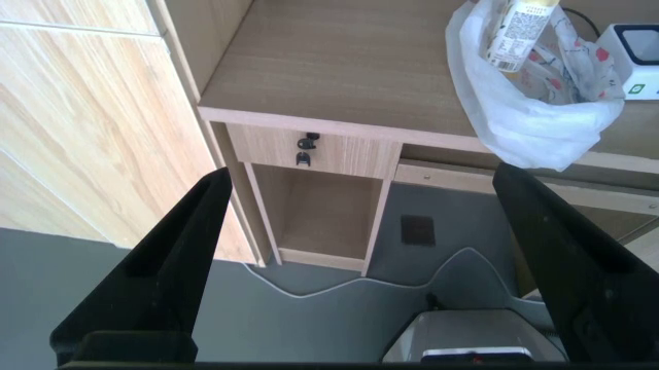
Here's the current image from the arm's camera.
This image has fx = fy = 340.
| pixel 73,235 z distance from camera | 102.4 centimetres. |
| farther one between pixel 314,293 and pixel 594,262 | Pixel 314,293. |
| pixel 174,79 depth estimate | 46.9 centimetres. |
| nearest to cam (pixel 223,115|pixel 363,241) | Pixel 223,115. |
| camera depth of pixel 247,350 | 95.6 centimetres. |
